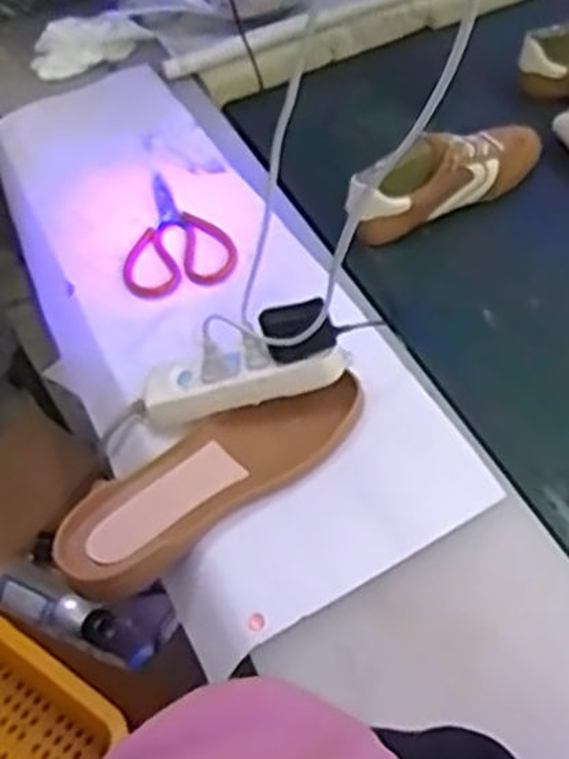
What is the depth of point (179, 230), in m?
0.91
